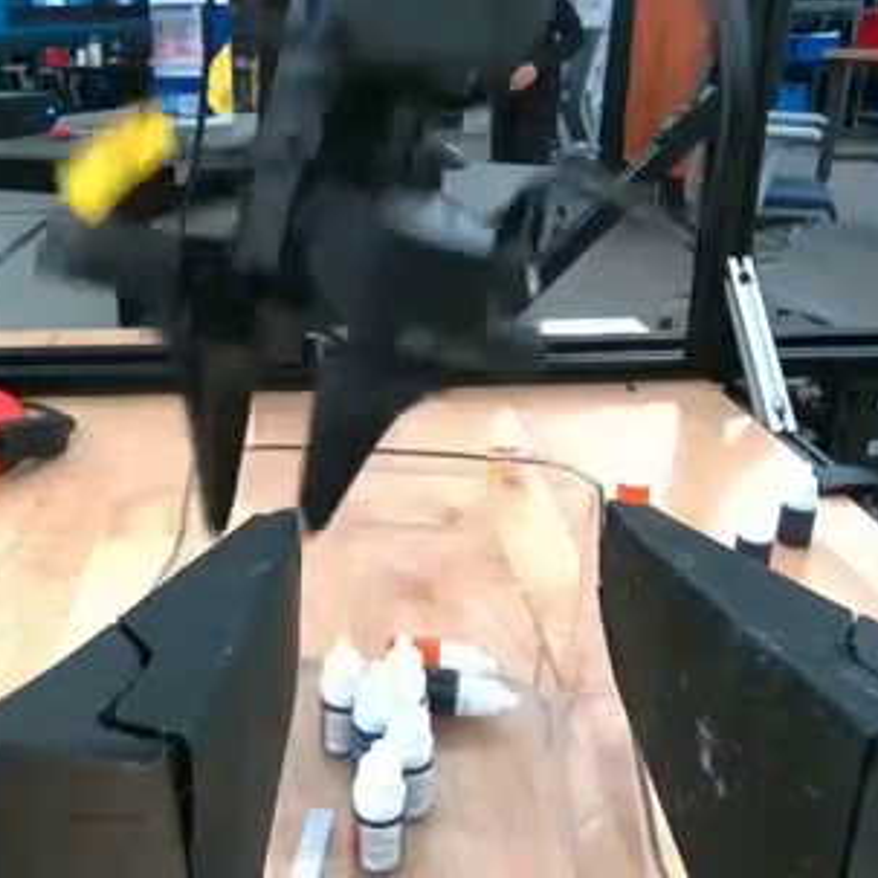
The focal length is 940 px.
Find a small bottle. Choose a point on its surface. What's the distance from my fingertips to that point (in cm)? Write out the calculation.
Where the fingertips would meet: at (442, 530), depth ~ 11.0 cm
Small bottle: at (343, 665), depth ~ 40.0 cm
Forward = object depth - fingertip depth = 40.0 - 11.0 = 29.0 cm
Right of the fingertips ~ -1.5 cm
Down from the fingertips ~ 10.8 cm
Straight-line distance = sqrt(forward**2 + right**2 + down**2) = sqrt(29.0**2 + (-1.5)**2 + 10.8**2) = 31.0 cm
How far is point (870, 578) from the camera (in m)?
0.498
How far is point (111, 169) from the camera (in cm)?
29.5
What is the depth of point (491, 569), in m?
0.510
